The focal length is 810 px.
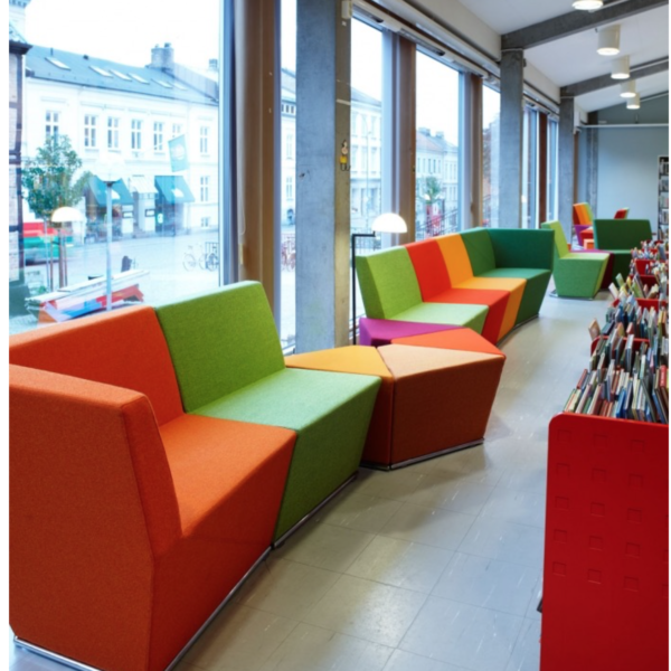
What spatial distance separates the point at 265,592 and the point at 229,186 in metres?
3.50

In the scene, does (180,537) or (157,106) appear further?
(157,106)

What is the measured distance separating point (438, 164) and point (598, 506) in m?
8.23

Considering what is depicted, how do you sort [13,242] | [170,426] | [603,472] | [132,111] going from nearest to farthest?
1. [603,472]
2. [170,426]
3. [13,242]
4. [132,111]

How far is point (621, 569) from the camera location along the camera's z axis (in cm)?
222

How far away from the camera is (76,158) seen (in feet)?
14.3

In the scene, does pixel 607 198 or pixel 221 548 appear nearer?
pixel 221 548

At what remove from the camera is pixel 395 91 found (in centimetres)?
828

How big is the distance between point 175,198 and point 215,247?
0.58 m

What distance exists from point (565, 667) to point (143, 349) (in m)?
1.96

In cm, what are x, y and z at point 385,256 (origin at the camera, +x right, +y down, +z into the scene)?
(38, -61, 624)

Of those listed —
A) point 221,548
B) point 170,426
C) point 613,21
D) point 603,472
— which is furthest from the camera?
point 613,21

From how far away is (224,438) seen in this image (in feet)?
10.3

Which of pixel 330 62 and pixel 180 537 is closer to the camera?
pixel 180 537

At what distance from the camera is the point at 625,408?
225cm

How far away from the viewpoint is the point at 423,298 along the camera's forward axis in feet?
22.9

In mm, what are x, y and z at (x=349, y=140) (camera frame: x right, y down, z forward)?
(110, -1542, 6406)

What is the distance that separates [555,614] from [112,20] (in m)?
3.90

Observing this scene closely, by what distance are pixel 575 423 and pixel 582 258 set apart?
29.3 ft

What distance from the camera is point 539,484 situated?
4031 millimetres

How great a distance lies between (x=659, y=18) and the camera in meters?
12.1

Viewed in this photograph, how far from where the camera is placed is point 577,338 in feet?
25.6

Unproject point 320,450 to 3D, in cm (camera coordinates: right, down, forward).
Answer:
(-6, 49, 346)
